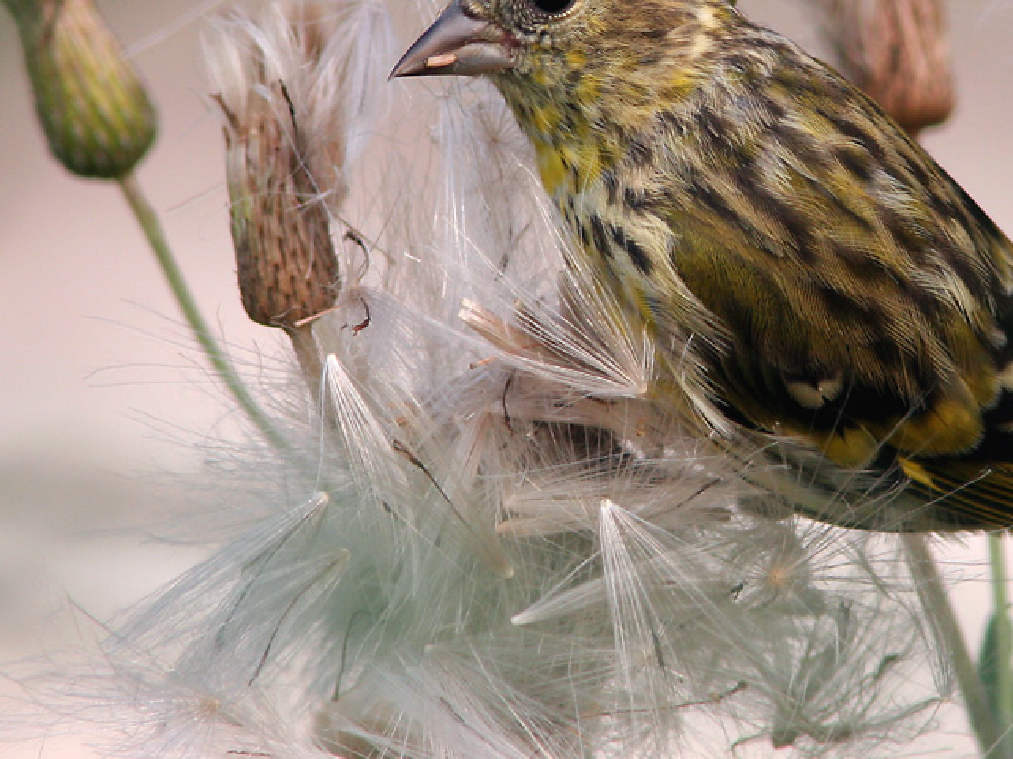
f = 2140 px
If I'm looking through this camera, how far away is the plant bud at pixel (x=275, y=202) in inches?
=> 8.0
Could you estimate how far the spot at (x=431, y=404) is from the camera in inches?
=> 8.0
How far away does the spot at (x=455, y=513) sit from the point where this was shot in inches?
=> 7.9
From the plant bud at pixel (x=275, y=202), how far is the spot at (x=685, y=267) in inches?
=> 1.6
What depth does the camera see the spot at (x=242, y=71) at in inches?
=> 8.2
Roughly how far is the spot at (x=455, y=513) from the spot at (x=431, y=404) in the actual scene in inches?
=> 0.4
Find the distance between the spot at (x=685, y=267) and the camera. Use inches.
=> 8.3
